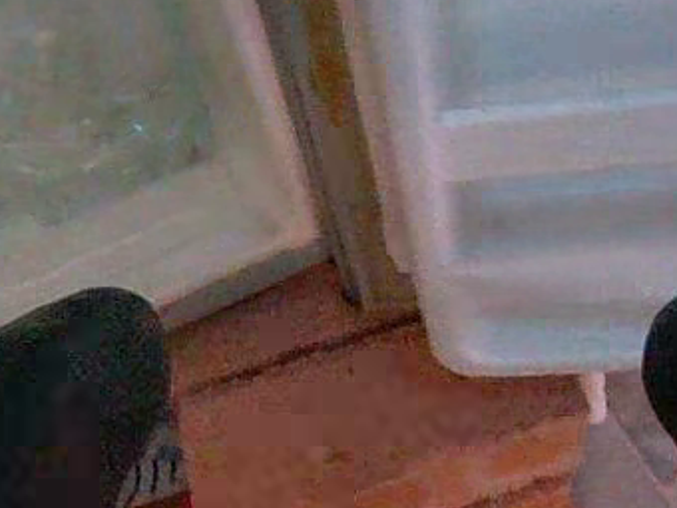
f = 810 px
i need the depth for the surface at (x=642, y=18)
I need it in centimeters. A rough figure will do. 27 centimeters.
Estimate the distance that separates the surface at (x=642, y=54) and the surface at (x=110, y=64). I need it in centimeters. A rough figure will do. 27 centimeters.
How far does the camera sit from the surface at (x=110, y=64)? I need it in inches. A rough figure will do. 17 inches.
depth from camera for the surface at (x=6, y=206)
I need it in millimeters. 455 millimeters.
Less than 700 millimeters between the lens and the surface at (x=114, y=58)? Yes.
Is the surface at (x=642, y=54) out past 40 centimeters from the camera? No.
